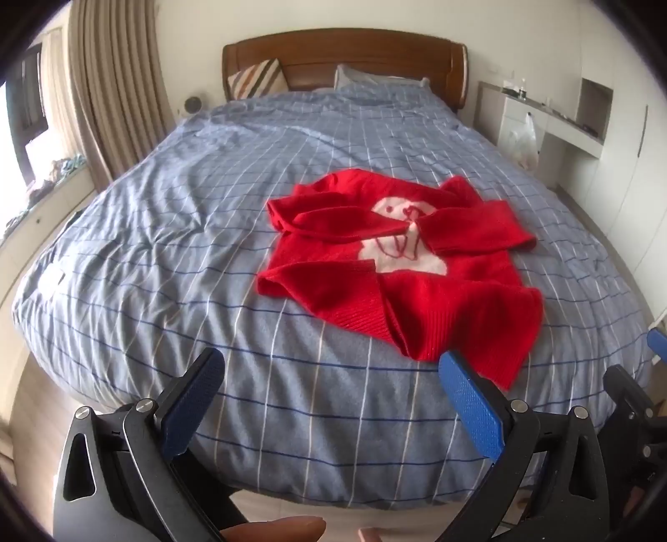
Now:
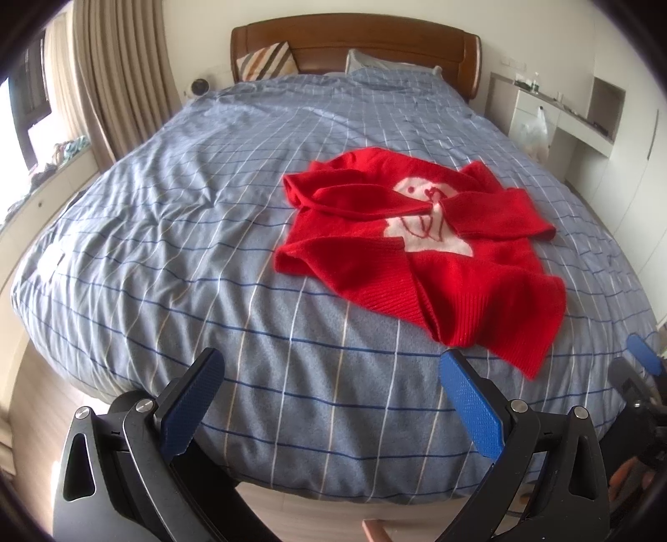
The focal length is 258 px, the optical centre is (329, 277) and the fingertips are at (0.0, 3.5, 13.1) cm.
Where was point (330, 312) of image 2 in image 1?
[307, 331]
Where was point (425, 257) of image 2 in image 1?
[395, 278]
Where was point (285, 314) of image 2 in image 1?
[267, 333]
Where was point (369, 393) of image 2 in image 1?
[344, 405]
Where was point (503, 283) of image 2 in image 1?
[473, 299]
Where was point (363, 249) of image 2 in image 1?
[336, 272]
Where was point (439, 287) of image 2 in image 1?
[408, 306]
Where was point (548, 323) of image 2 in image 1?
[524, 334]
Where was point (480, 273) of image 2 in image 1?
[449, 291]
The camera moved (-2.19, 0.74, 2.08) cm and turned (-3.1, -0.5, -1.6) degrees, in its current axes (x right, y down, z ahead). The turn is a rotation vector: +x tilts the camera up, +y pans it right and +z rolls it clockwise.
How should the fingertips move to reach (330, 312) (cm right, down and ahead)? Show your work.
Match in image 1: (307, 331)
Lens distortion: small
Without the rotation = (307, 331) rotated by (3.1, 0.5, 1.6) degrees = (308, 316)
Parallax in x = 308 − 330 = -22 px
Pixels from centre = 308 − 329 = -21 px
Depth = (focal length × move right − pixels from centre × move ahead) ÷ parallax = (258 × (-2.19) − (-21) × 2.08) ÷ (-22) = (-565.02 − (-43.68)) ÷ (-22) = -521.34 ÷ (-22) = 23.7 cm
Right of the camera = (x − centre x) × depth ÷ focal length = (330 − 329) × 23.7 ÷ 258 = 0.1 cm
Down from the camera = (y − centre y) × depth ÷ focal length = (312 − 277) × 23.7 ÷ 258 = 3.2 cm
From the fingertips = (right, down, depth) − fingertips = (0.1, 3.2, 23.7) − (0.0, 3.5, 13.1) = (0.1, -0.3, 10.6) cm
Between the fingers? no
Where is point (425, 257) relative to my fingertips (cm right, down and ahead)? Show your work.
Match in image 1: (395, 278)
Lens distortion: too large to triangulate
Depth ≈ 23.6 cm
Right of the camera ≈ 9.2 cm
Down from the camera ≈ -1.9 cm
From the fingertips = (right, down, depth) − fingertips = (9.2, -1.9, 23.6) − (0.0, 3.5, 13.1) = (9.2, -5.4, 10.5) cm
Between the fingers? no
